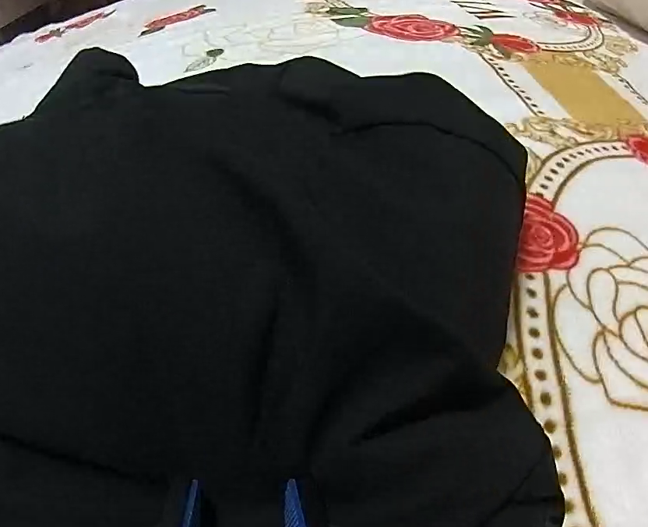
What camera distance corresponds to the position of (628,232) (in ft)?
0.706

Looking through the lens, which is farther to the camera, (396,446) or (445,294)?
(445,294)

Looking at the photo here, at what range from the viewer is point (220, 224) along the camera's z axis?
14.3 centimetres

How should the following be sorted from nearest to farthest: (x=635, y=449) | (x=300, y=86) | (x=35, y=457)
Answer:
1. (x=35, y=457)
2. (x=635, y=449)
3. (x=300, y=86)

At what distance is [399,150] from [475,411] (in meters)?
0.091

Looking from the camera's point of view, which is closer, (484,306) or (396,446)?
(396,446)

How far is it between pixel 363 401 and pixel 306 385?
1.5cm

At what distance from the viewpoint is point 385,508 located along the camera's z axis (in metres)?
0.099

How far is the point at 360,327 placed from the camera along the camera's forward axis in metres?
0.118

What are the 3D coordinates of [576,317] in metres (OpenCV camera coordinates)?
(0.104, 0.016, 0.177)

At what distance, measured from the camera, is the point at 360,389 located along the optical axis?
0.377ft

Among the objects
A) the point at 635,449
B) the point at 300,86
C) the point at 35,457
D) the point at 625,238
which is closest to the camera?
the point at 35,457

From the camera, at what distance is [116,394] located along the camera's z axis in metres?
0.111

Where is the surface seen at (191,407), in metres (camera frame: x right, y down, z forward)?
(-0.032, 0.035, 0.110)

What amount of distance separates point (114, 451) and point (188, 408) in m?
0.022

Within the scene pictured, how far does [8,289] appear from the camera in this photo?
0.423ft

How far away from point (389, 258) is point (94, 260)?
3.42 inches

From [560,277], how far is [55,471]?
7.94 inches

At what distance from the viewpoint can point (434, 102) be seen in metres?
0.189

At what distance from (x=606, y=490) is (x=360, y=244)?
112mm

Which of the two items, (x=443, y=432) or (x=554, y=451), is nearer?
(x=443, y=432)

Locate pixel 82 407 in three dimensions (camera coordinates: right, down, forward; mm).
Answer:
(-62, 35, 108)

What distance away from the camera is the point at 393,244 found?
0.143m
